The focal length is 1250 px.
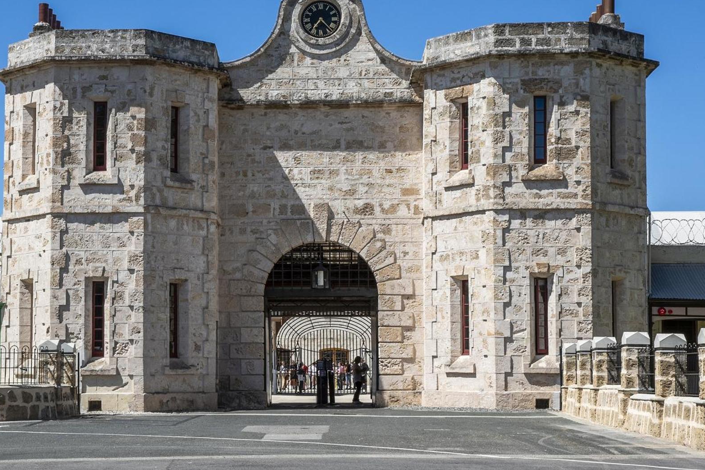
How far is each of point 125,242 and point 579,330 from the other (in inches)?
382

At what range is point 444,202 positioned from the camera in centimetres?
2741

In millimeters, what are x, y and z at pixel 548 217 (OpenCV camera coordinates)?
(4140, -379, 26501)

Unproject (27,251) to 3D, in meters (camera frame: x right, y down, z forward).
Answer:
(-7.07, 0.36, 26.98)

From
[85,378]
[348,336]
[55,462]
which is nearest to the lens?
[55,462]

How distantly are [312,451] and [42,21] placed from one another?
1706 cm

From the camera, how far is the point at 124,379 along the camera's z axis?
2591 centimetres

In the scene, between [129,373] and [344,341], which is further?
[344,341]

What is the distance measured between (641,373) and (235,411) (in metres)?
9.71

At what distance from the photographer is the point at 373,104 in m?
28.7

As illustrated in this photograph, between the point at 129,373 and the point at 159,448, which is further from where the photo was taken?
the point at 129,373

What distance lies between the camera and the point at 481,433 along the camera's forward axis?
18705 mm

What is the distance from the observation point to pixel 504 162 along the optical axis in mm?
26493

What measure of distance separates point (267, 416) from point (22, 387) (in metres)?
4.75

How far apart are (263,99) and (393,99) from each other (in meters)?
2.99

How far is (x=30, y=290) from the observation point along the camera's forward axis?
27.1m

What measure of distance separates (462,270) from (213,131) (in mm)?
6346

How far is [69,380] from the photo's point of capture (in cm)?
2416

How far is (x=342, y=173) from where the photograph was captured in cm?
2874

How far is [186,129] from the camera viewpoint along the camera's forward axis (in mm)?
27388

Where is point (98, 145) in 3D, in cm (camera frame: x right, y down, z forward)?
(-548, -194, 2677)

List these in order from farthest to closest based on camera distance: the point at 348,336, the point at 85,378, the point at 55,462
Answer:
the point at 348,336 > the point at 85,378 > the point at 55,462

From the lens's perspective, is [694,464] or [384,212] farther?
[384,212]
